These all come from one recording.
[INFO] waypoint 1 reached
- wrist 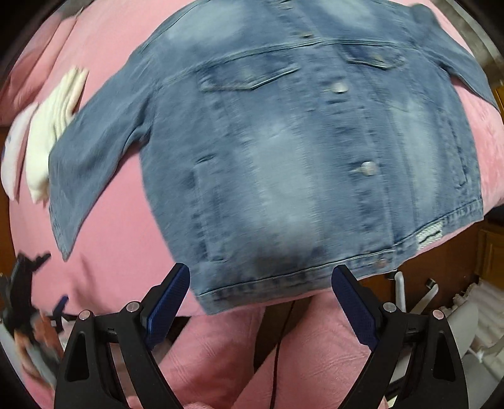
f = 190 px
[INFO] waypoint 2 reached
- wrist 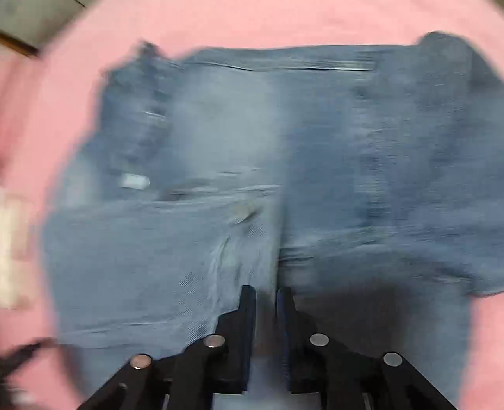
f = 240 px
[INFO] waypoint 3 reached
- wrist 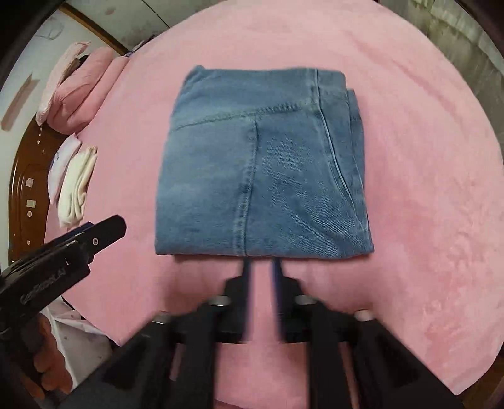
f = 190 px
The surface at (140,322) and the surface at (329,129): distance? It's about 454 millimetres.
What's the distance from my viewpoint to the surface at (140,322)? Looks like 280 millimetres.
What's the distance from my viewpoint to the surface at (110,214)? 356 millimetres or so.
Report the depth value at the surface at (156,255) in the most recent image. Roughly 290 millimetres from the viewpoint.
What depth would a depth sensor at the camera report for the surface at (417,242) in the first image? Approximately 234 millimetres.
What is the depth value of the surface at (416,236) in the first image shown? Roughly 232 millimetres from the viewpoint.
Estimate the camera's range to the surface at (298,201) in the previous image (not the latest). It's 191 millimetres away.
